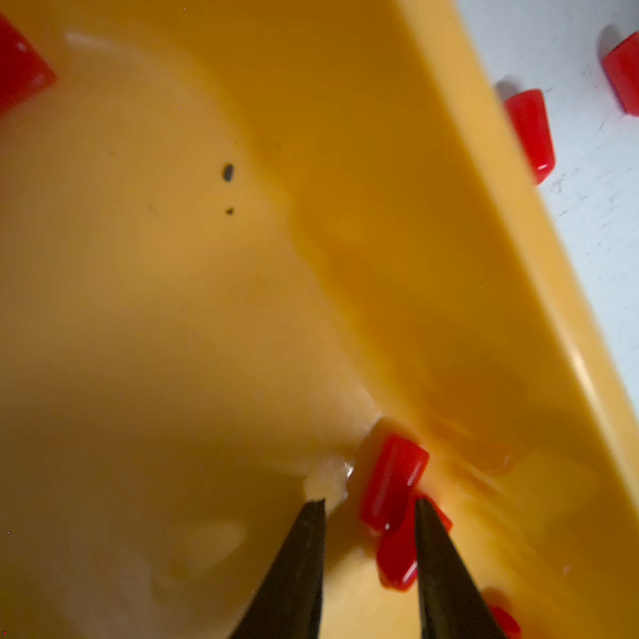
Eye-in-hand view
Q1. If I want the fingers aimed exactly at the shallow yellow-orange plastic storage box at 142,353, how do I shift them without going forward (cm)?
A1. left by 5.2, then up by 4.3

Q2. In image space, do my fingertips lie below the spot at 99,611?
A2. no

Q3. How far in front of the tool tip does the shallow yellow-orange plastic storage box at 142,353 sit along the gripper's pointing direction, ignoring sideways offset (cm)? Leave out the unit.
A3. 0.7

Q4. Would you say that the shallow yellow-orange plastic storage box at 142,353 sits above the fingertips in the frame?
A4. yes

